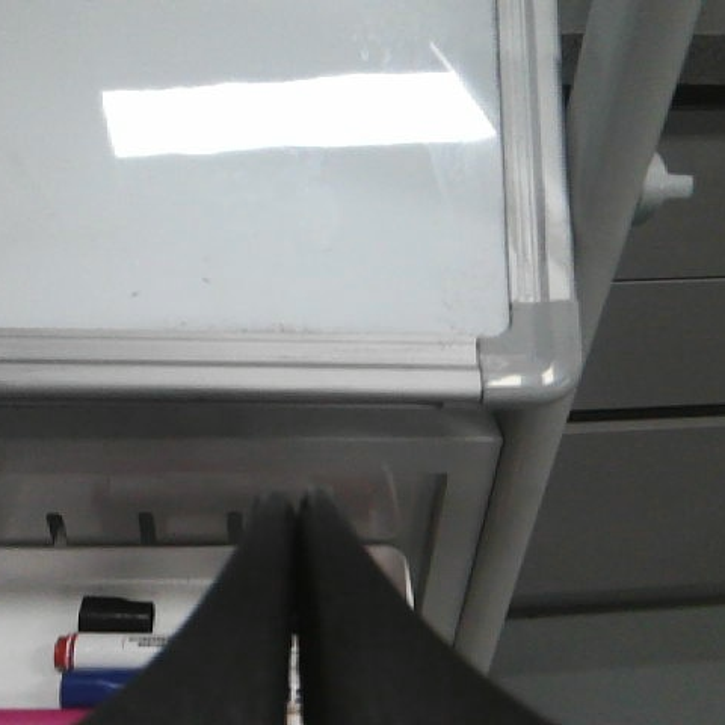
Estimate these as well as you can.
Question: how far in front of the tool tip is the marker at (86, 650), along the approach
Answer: 15.5 centimeters more.

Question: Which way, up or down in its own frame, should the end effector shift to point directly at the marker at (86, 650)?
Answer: Move the gripper down.

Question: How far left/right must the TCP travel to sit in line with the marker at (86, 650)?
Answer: Roughly 9.0 centimeters left for the marker at (86, 650).

